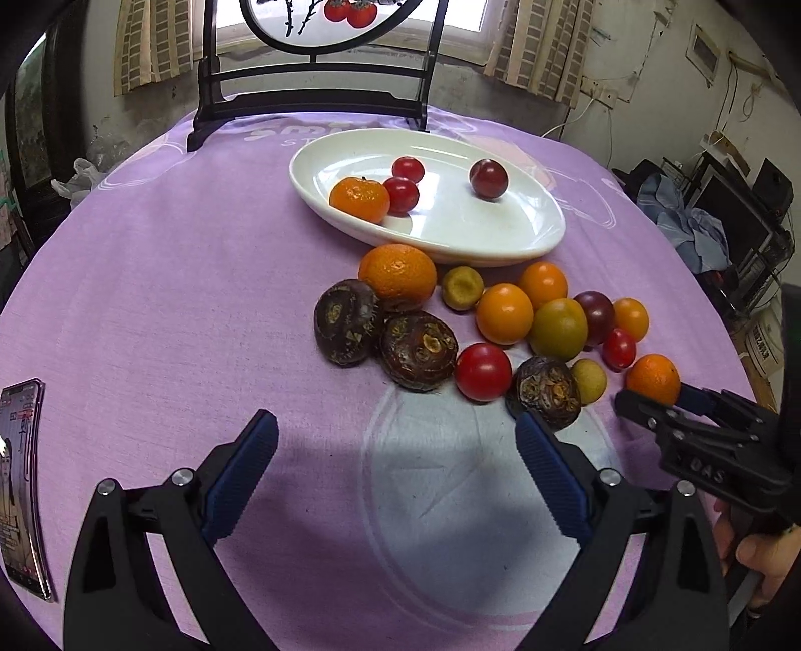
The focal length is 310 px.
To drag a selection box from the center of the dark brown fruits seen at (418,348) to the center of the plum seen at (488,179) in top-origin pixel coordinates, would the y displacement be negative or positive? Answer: Negative
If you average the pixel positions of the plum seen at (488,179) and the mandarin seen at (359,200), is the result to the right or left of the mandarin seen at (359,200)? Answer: Right
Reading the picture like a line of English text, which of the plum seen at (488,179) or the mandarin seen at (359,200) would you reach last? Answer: The plum
